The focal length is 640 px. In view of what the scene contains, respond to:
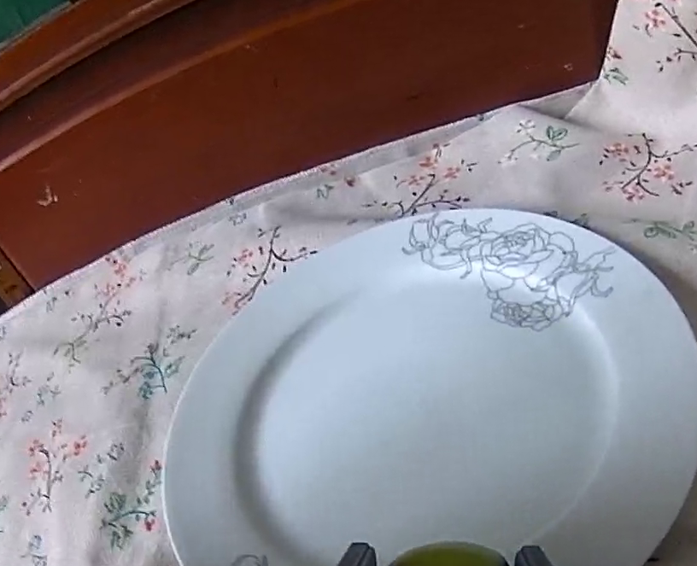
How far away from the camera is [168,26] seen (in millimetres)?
309

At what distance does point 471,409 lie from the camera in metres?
0.221

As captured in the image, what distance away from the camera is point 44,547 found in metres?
0.257

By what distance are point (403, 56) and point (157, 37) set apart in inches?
5.16

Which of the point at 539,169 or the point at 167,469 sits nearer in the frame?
the point at 167,469

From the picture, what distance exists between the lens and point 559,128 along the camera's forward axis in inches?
12.47

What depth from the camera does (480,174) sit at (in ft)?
1.082

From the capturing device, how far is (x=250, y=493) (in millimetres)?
226

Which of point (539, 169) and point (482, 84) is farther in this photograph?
point (482, 84)

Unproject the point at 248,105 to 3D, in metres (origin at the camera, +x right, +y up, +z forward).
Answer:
(-0.057, 0.100, 0.345)

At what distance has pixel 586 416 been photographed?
201 mm

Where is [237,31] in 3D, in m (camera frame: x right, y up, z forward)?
(-0.061, 0.134, 0.315)

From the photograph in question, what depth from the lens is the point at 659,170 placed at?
0.925 feet

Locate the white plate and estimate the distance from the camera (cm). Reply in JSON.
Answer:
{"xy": [655, 382], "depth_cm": 19.2}

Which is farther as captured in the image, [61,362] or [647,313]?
[61,362]

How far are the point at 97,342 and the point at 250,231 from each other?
0.366 feet

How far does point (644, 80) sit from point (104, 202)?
317 mm

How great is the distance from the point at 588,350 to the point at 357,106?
0.647ft
